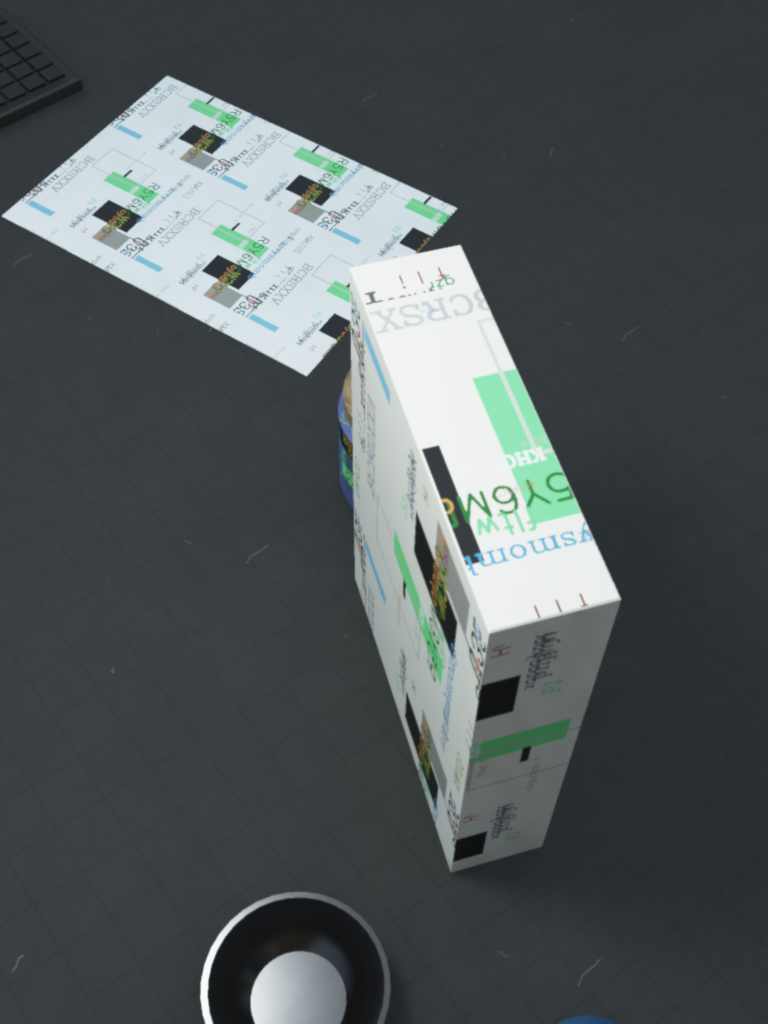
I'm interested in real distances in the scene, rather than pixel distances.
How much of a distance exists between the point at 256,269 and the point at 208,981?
54.2cm

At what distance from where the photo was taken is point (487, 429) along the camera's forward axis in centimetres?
55.7

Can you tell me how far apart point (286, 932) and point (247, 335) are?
44.5 cm

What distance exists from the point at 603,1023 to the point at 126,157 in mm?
773

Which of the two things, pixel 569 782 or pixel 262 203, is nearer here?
pixel 569 782

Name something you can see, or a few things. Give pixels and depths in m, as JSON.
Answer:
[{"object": "box", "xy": [469, 556], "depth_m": 0.521}]

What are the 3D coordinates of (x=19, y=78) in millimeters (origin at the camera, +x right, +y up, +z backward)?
(-310, 368, -1100)

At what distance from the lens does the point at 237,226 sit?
102.7 cm

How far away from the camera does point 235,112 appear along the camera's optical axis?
3.620ft

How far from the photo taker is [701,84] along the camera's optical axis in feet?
3.71

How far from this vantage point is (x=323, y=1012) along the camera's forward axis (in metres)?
0.69

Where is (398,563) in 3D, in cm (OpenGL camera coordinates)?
(0.7, -2.7, -66.8)

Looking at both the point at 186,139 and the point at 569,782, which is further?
the point at 186,139

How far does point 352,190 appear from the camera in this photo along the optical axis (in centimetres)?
105.1

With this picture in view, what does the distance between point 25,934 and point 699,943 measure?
0.37 metres

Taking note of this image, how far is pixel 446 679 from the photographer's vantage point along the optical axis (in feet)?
2.01

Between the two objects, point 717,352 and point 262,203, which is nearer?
point 717,352

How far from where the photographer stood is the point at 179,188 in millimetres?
1050
